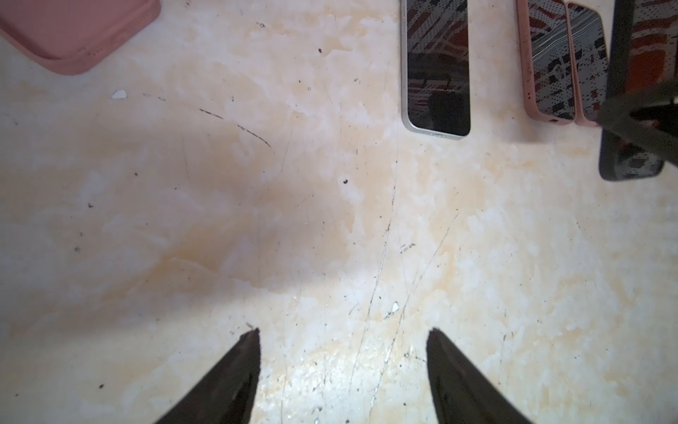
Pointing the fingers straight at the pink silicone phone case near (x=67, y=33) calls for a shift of fifteen centimetres left and eleven centimetres up.
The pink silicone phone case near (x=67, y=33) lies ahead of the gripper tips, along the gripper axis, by ten centimetres.
